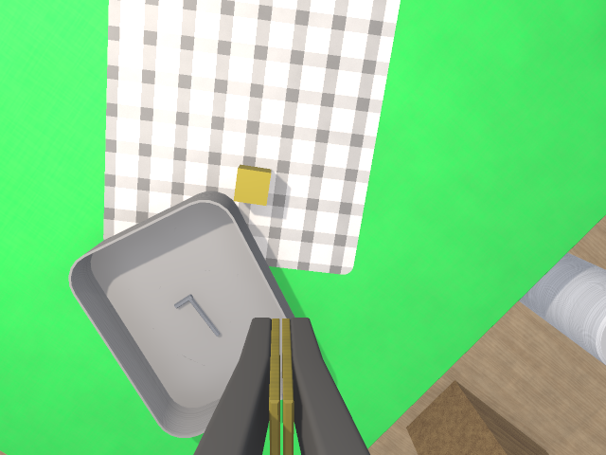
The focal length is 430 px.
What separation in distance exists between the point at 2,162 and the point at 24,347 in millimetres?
195

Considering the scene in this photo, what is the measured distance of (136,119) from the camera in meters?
0.39

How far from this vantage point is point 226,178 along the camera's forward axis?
0.41m

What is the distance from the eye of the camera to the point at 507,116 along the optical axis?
412 mm

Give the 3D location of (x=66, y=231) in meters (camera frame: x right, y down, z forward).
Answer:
(-0.234, 0.004, 0.407)

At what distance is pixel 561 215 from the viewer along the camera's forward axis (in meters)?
0.44

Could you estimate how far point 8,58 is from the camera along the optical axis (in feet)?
1.20

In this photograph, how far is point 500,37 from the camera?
1.291 feet

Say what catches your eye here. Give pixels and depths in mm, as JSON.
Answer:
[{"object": "hex key", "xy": [199, 311], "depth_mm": 430}, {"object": "block", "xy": [252, 185], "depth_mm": 379}, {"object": "tray", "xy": [168, 335], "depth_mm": 439}]

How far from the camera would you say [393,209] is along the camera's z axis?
0.43 metres

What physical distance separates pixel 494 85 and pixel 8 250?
19.44 inches

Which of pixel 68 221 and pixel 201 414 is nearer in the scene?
pixel 68 221

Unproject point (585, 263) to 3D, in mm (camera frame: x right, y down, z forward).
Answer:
(341, 43, 541)

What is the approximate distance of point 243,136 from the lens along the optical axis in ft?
1.30

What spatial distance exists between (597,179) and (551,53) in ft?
0.43

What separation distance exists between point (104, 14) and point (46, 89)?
3.38 inches
